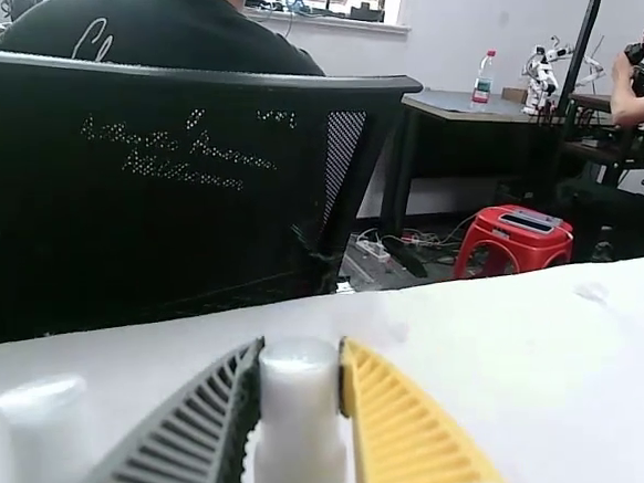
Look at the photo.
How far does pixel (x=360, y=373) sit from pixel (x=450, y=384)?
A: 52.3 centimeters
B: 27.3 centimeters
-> B
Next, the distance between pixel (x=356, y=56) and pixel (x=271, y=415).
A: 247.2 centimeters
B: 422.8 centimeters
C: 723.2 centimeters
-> A
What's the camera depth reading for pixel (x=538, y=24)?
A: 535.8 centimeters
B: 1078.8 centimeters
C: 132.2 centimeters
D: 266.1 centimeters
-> D
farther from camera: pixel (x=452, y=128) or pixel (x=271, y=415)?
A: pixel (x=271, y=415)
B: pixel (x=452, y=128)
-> B
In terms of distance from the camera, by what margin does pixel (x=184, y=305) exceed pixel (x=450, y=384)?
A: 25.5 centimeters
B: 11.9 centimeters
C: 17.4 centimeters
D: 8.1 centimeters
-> A
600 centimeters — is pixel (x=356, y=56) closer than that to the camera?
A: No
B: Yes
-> B
